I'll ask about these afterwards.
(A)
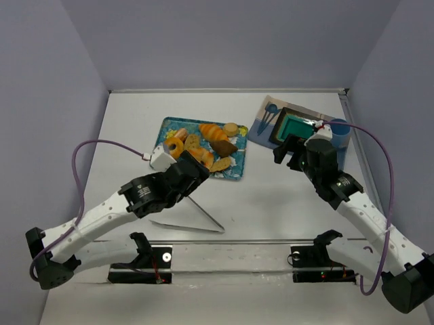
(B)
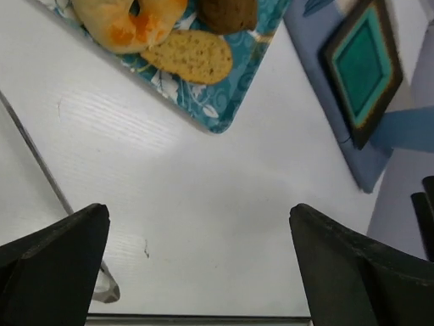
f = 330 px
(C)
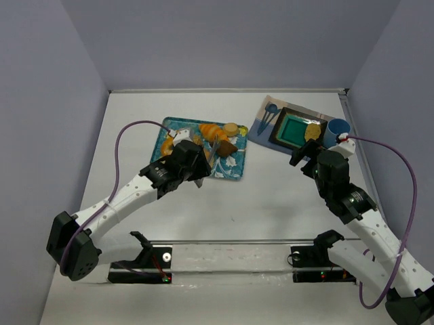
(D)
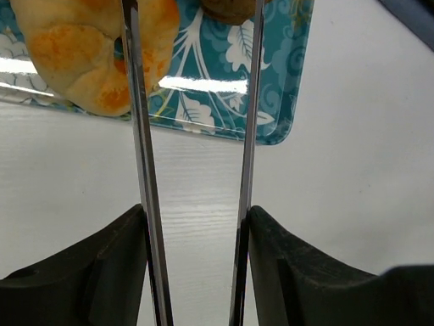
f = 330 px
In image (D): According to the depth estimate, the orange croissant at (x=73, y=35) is 194 millimetres from the camera.
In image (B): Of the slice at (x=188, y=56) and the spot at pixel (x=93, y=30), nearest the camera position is the spot at pixel (x=93, y=30).
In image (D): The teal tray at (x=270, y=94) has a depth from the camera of 315 millimetres.
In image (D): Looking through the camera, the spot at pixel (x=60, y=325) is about 59 millimetres away.
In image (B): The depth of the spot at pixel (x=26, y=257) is 85 millimetres.
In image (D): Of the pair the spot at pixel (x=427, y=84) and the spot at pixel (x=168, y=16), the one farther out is the spot at pixel (x=427, y=84).
